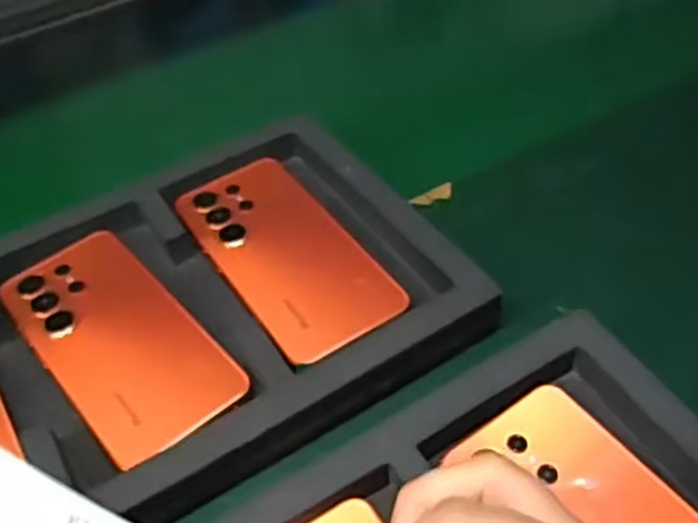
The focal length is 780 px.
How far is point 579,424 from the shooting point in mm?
380

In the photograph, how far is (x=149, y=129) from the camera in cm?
208.0

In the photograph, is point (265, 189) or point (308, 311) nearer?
point (308, 311)

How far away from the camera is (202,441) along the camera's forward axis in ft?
1.267

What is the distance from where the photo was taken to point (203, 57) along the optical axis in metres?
2.044

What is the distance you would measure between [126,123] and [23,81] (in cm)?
32.8

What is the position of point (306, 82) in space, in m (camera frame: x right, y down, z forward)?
(-0.119, -0.504, 2.189)

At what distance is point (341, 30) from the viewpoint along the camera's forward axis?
214.1 centimetres

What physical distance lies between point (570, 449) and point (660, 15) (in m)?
1.755

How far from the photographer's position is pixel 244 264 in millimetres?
473

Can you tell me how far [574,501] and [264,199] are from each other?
0.876 feet

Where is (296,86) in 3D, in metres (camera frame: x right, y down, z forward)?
(-0.148, -0.492, 2.186)

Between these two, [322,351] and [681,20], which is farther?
[681,20]

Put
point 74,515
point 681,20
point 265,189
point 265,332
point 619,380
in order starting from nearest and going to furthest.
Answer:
point 74,515 < point 619,380 < point 265,332 < point 265,189 < point 681,20

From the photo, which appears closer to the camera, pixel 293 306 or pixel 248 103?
pixel 293 306

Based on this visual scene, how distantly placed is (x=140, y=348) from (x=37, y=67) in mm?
1520

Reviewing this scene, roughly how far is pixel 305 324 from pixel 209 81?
1.780m

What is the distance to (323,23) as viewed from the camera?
2111 mm

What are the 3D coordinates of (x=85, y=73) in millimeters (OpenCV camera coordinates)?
(-627, -448, 1859)

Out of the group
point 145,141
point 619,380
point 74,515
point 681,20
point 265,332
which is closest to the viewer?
point 74,515

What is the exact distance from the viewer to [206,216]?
0.500 m

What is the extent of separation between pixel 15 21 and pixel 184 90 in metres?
1.317

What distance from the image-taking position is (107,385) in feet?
1.372
